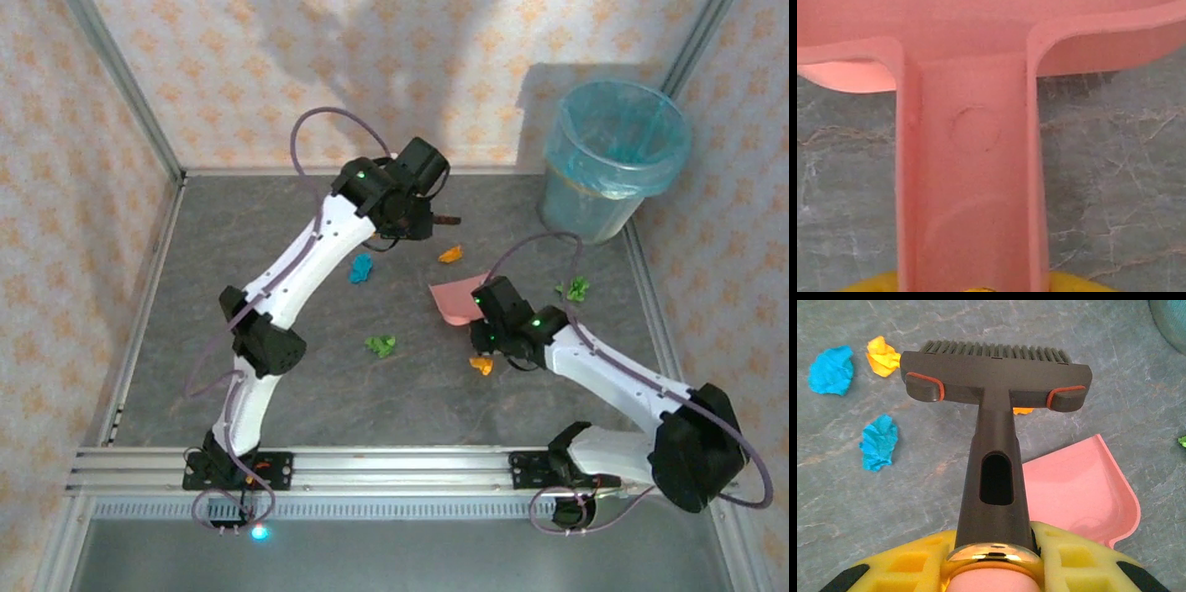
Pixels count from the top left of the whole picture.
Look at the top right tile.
the spot at (957, 249) camera depth: 87 millimeters
the spot at (882, 192) camera depth: 176 millimeters
the spot at (998, 153) camera depth: 90 millimeters
the spot at (1123, 237) camera depth: 172 millimeters
the spot at (913, 241) camera depth: 86 millimeters
the spot at (890, 107) camera depth: 175 millimeters
